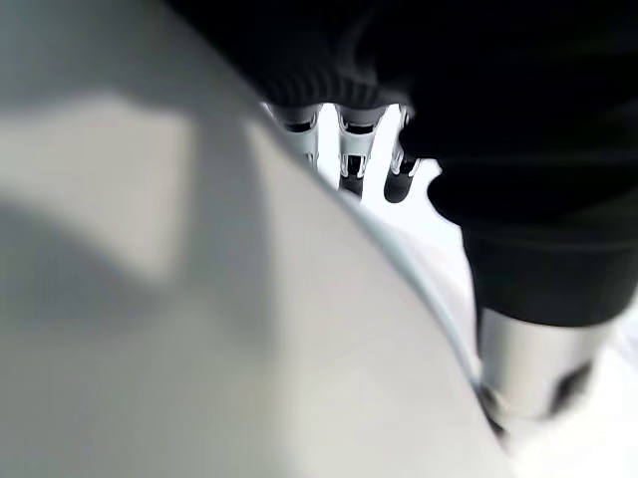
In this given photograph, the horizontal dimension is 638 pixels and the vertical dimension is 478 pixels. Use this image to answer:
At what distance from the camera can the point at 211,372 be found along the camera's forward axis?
0.209 feet

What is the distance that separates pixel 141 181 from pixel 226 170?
0.063 ft

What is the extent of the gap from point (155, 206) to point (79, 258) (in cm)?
1.8

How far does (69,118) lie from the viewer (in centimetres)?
6.8

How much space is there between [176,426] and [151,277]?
0.097 ft

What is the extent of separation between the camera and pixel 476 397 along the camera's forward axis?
0.086 metres

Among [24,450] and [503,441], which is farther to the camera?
[503,441]

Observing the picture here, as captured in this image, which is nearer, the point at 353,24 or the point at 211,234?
the point at 353,24

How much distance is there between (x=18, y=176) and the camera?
0.061 meters

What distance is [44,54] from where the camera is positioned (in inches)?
2.65

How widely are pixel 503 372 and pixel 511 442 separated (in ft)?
0.083

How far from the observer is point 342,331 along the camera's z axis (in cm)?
7.9

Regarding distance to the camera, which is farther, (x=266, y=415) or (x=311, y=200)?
(x=311, y=200)

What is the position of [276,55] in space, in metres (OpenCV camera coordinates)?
(-0.010, -0.042, 0.065)

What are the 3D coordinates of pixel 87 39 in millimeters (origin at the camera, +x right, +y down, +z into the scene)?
(-54, -49, 70)

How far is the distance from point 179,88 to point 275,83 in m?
0.024

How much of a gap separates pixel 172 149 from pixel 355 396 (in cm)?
7.3

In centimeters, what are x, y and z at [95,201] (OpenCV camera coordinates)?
(-4.8, -1.2, 6.5)

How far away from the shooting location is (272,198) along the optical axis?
0.270 feet

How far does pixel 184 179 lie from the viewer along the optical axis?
75 mm

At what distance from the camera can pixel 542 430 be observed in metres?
0.078
